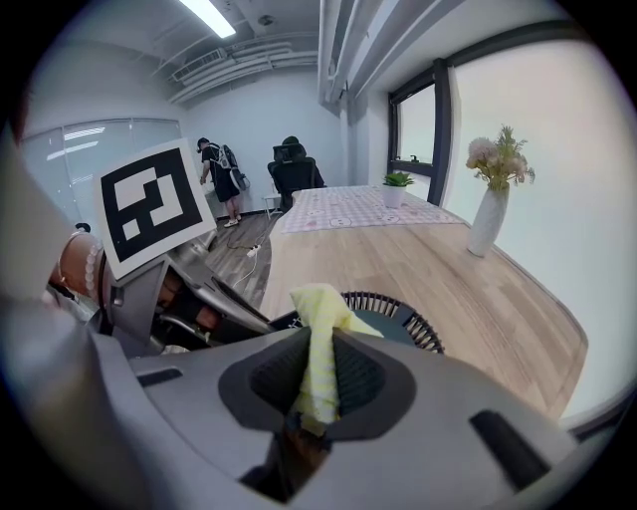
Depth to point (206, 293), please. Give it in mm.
79

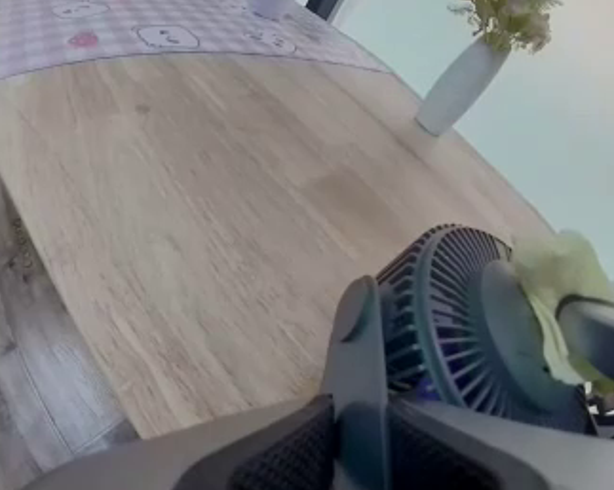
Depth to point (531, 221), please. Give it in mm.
473

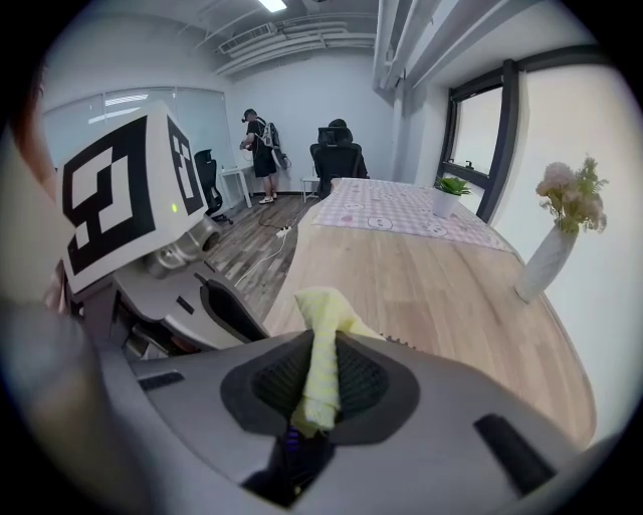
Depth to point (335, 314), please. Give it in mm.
111

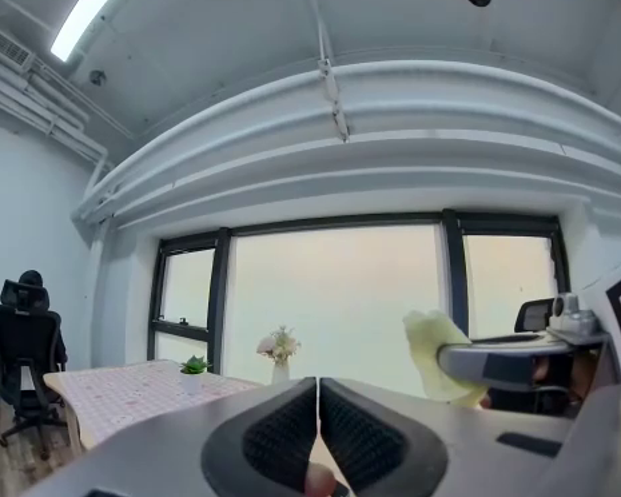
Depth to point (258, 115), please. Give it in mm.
890

